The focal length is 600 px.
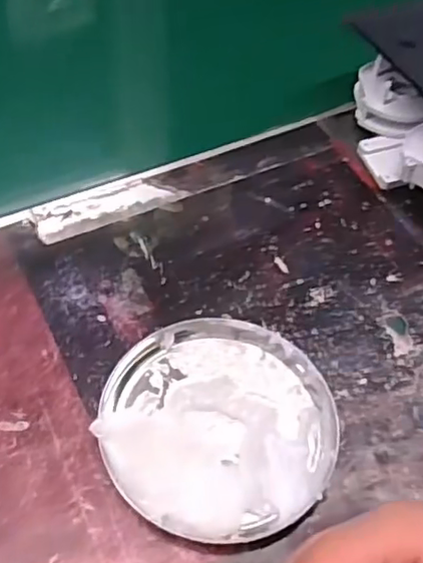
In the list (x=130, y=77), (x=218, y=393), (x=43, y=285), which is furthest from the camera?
(x=130, y=77)

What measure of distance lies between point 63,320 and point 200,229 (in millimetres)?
116

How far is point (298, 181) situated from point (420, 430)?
0.201 meters

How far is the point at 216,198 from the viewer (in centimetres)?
43.9

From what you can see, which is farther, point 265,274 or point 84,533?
point 265,274

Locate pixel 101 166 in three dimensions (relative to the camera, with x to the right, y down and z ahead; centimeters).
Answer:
(-17.7, -18.4, 97.7)

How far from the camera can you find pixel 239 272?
15.78 inches

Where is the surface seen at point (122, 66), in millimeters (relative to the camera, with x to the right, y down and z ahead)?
(-132, -314, 908)

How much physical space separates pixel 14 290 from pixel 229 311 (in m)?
0.140

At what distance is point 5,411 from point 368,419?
20.8cm

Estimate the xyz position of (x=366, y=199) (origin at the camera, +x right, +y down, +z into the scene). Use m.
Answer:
(0.110, -0.058, 0.449)

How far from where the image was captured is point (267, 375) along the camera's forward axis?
0.356 m

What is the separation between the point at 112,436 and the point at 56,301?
0.110 meters

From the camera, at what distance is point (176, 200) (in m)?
0.434

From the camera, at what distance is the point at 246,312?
1.255 ft

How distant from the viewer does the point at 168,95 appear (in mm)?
964

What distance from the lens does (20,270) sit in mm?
391

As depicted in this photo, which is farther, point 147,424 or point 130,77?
point 130,77

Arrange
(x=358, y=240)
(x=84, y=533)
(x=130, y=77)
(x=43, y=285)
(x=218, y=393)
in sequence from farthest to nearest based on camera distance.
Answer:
(x=130, y=77) → (x=358, y=240) → (x=43, y=285) → (x=218, y=393) → (x=84, y=533)

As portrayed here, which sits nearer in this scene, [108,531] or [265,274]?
[108,531]

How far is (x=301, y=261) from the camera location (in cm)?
40.9

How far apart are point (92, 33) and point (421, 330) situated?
0.661m

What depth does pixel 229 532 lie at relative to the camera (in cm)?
29.3
